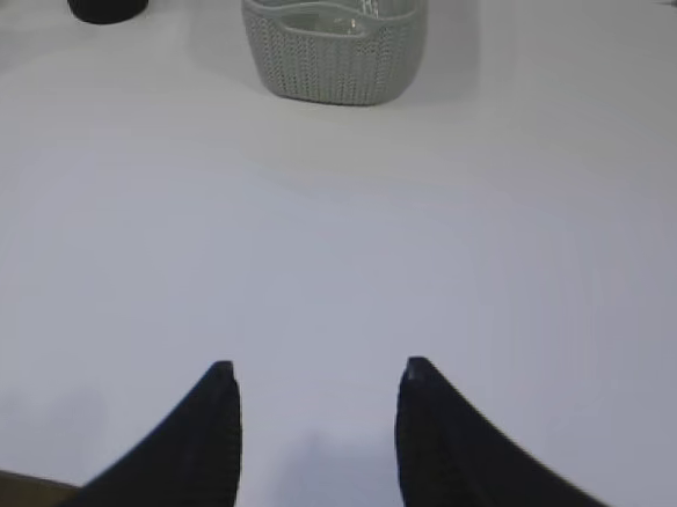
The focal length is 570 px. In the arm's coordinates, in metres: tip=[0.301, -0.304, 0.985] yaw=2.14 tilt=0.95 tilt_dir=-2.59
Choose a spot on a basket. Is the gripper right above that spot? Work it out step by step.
Basket: pixel (340, 51)
Where the gripper would land: (298, 504)
Error right in the picture ≈ 0.031 m
Error up in the picture ≈ 0.322 m
Picture right, in the arm's axes = (cos(yaw), sin(yaw)) = (cos(2.14), sin(2.14)) = (-0.539, 0.842)
Picture up, in the arm's axes = (-sin(yaw), cos(yaw)) = (-0.842, -0.539)
Move = error right × picture right + error up × picture up = 0.031 × (-0.539, 0.842) + 0.322 × (-0.842, -0.539) = (-0.288, -0.147) m
New position = tip + move = (0.301, -0.304) + (-0.288, -0.147) = (0.013, -0.451) m
Distance to move = √((-0.288)² + (-0.147)²) = 0.323 m
Lined up (within 0.02 m)? 0.323 ≥ 0.02, so no
